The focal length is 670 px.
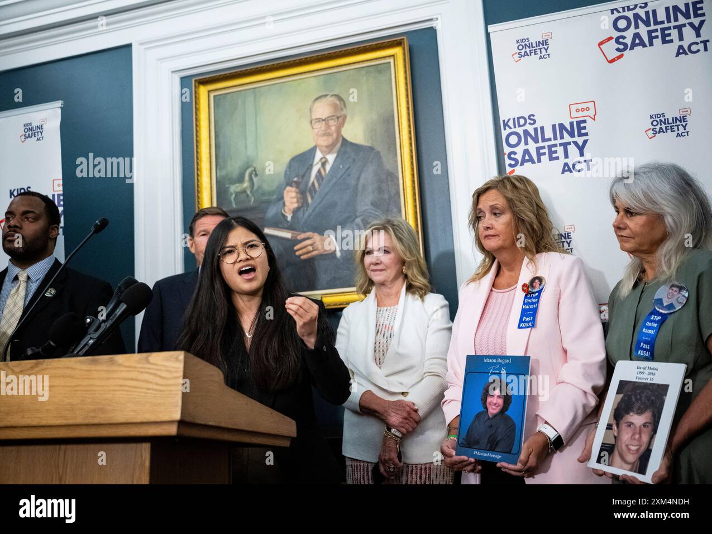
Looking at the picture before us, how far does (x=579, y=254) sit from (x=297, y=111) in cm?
203

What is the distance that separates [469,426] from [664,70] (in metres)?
2.40

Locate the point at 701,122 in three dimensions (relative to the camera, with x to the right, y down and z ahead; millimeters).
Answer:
(1881, -787, 3636)

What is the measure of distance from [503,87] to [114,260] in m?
2.87

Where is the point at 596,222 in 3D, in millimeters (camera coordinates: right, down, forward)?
(1350, -252, 3740)

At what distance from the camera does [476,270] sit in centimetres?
339

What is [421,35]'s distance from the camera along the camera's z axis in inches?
169

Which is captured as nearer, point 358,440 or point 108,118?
point 358,440

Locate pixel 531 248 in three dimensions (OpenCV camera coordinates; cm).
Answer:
(83, -9, 314)

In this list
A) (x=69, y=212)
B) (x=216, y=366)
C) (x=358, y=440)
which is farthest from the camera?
(x=69, y=212)

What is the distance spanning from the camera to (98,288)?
12.9 feet

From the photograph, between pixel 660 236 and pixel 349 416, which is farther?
pixel 349 416

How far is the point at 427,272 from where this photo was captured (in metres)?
3.75

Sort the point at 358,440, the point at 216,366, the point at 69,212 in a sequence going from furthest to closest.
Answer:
the point at 69,212 > the point at 358,440 > the point at 216,366

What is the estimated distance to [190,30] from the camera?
476 centimetres

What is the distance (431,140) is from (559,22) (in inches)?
40.3

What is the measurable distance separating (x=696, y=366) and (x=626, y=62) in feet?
6.62

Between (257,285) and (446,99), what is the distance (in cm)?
195

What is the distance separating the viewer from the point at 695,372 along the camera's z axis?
8.49 feet

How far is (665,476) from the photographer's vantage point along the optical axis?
2.41 meters

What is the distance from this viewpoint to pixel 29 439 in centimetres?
166

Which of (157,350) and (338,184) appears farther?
(338,184)

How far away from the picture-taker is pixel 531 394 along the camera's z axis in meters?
2.83
